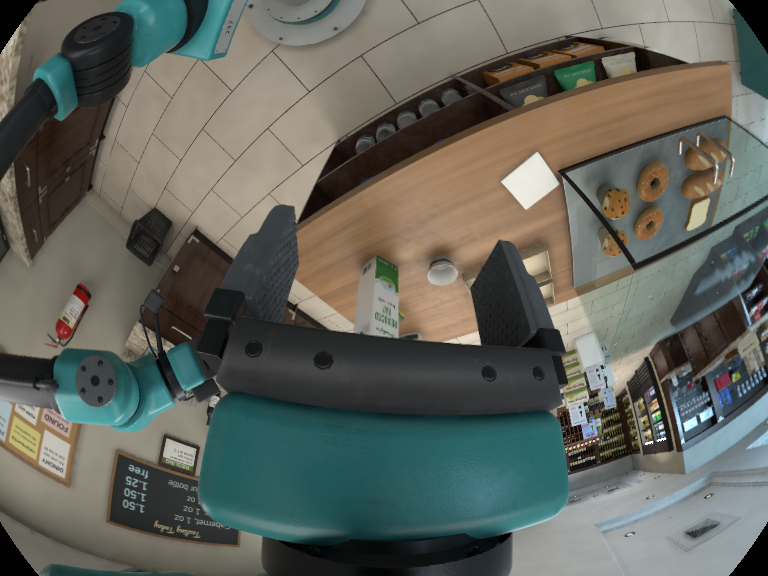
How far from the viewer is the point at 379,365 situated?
0.064m

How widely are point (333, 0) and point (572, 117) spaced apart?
1.005 metres

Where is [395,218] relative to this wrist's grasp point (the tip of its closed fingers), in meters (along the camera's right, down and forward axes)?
(0.018, -0.123, 0.409)

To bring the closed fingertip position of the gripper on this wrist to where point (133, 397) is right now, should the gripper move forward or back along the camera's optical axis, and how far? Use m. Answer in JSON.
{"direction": "forward", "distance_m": 0.044}

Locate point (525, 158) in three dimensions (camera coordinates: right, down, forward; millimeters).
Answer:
(260, -238, 411)

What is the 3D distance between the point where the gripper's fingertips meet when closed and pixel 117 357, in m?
0.290

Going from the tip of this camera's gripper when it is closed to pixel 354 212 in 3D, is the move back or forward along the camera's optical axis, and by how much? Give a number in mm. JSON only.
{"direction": "forward", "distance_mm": 400}

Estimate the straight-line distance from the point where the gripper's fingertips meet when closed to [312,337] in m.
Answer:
0.075

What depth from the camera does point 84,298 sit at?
1.024 meters

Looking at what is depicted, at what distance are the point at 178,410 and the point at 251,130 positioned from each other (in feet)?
6.710

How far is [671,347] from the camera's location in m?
2.745

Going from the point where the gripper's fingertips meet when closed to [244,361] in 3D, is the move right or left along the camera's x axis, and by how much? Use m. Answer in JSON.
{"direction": "left", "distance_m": 0.038}

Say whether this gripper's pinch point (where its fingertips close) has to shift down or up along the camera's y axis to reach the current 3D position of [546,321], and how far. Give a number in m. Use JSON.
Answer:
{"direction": "down", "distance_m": 0.031}

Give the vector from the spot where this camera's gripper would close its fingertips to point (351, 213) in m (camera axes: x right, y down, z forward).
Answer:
(-0.071, -0.133, 0.402)

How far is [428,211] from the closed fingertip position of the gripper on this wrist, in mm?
423

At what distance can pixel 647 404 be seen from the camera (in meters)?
3.516

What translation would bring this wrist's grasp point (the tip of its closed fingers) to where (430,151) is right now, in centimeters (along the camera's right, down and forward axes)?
(7.7, -22.3, 30.3)

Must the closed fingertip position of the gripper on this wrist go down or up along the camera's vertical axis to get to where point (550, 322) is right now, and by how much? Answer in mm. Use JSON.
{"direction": "down", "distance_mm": 32}

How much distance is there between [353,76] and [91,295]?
7.460ft

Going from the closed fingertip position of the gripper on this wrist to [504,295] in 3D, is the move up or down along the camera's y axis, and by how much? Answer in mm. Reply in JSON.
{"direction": "down", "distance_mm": 21}
